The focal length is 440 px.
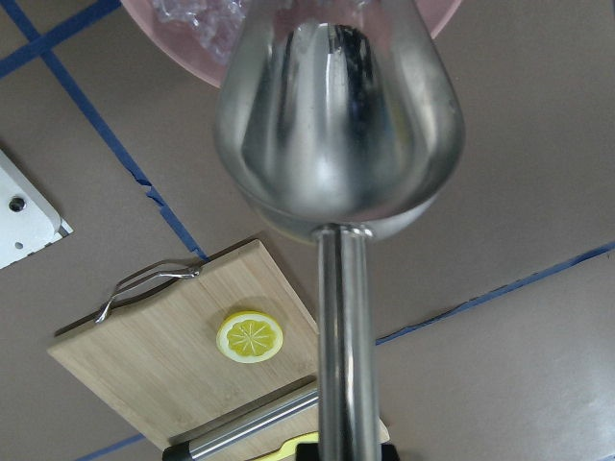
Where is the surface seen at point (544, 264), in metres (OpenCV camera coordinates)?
(0.242, 0.037, 0.457)

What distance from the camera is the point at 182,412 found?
1.620 feet

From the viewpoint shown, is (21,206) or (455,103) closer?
(455,103)

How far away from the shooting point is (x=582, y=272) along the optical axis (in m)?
0.466

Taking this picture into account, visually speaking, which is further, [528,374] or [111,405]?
[528,374]

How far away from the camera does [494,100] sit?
1.199 feet

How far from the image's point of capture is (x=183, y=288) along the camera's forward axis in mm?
411

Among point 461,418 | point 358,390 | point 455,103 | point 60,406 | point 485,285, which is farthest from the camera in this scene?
point 461,418

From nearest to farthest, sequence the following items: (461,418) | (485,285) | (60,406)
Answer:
1. (485,285)
2. (60,406)
3. (461,418)

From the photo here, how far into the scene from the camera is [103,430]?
52.4cm

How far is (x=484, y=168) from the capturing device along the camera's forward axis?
0.396m

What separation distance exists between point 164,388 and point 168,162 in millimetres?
251

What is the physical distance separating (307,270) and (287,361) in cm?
10.8

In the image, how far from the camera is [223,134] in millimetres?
134

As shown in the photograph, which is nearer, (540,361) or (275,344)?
(275,344)

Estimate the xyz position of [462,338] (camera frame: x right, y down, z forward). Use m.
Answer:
(0.173, 0.123, 0.500)

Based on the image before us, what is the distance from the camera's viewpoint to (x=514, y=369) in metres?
0.534

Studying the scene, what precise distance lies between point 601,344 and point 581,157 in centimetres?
25.8

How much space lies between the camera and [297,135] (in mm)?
119

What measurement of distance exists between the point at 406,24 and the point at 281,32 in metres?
0.036

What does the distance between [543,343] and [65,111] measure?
539 mm

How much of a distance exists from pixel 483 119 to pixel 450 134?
274 millimetres

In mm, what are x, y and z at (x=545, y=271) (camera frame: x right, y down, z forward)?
(246, 44, 461)
